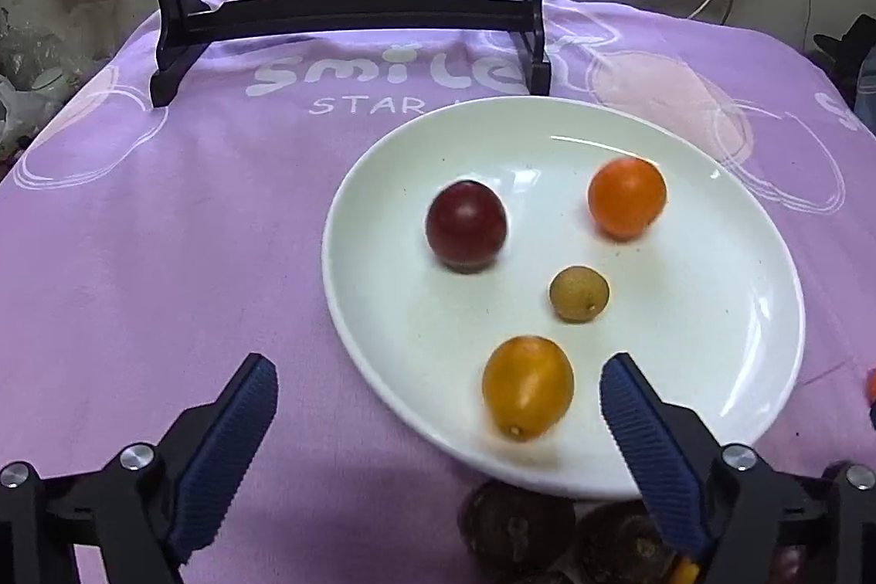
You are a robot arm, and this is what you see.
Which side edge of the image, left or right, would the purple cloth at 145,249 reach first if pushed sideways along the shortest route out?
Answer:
left
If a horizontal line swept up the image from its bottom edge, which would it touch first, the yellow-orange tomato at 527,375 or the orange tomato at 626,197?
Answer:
the yellow-orange tomato
